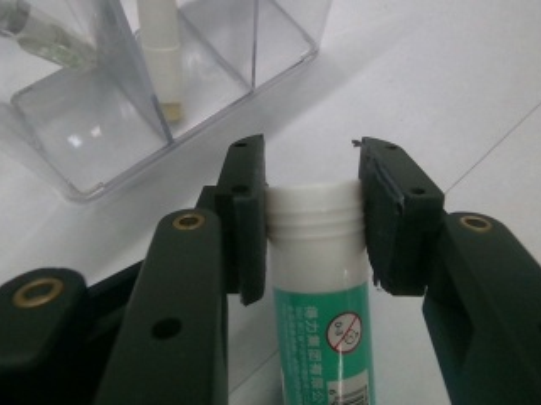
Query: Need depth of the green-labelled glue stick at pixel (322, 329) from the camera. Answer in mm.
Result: 97 millimetres, roughly.
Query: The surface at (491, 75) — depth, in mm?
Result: Close to 173 millimetres.
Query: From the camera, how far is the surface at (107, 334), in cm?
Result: It's 6.8 centimetres away.
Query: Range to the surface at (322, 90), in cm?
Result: Its depth is about 16.3 centimetres.
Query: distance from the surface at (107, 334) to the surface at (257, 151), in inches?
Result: It's about 2.4 inches.
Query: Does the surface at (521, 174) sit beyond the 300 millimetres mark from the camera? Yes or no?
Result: No.
